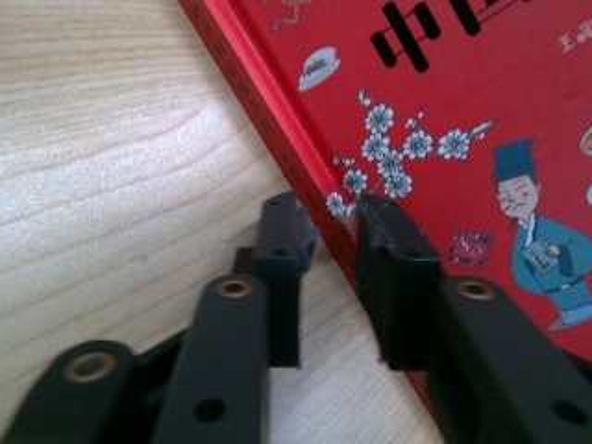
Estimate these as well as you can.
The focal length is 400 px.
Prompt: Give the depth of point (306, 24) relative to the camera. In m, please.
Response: Estimated at 0.095 m.

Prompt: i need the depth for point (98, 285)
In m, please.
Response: 0.087 m from the camera.

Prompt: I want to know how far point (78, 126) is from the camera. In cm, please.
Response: Close to 9.2 cm.

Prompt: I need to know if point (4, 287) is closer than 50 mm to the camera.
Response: Nope

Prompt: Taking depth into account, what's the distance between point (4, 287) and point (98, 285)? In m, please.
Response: I'd say 0.017 m.

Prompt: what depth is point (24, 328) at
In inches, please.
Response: 3.1 in.

